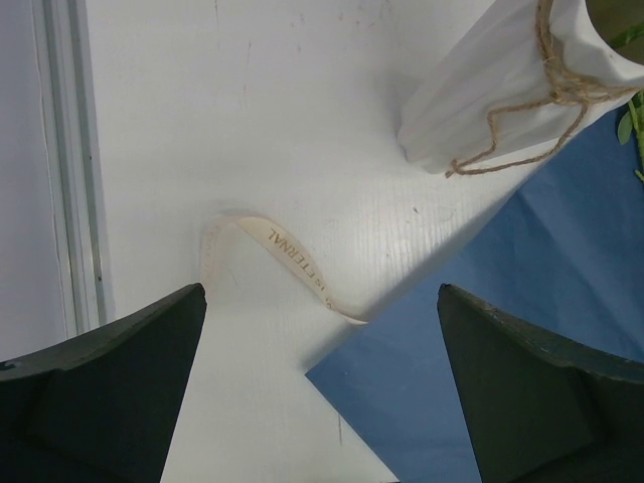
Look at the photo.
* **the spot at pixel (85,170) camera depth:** 36.9cm
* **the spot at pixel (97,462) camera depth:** 8.0cm
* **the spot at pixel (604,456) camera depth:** 6.3cm
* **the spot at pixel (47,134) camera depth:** 37.9cm
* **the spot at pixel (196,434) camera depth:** 38.4cm
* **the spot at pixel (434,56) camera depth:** 36.7cm
